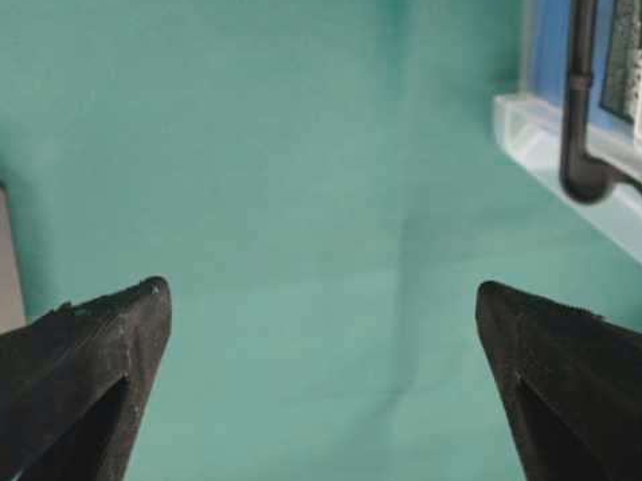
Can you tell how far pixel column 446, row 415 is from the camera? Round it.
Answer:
approximately 49 centimeters
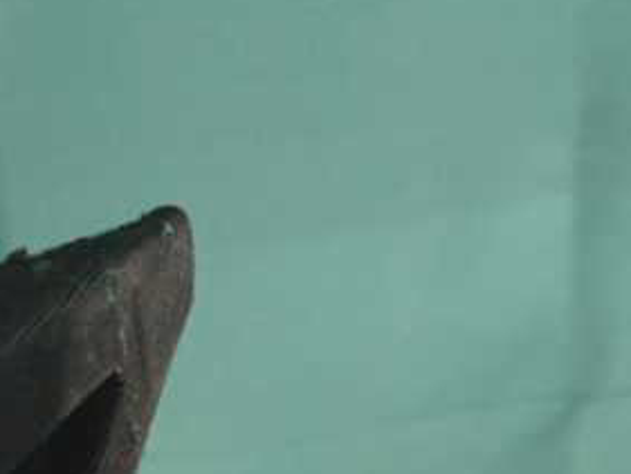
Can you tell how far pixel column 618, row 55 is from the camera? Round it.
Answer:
approximately 42 centimeters
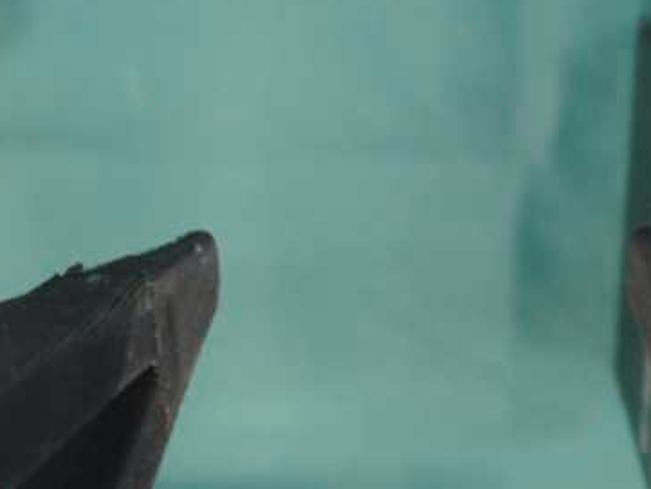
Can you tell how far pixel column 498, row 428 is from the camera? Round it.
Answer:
approximately 46 centimeters
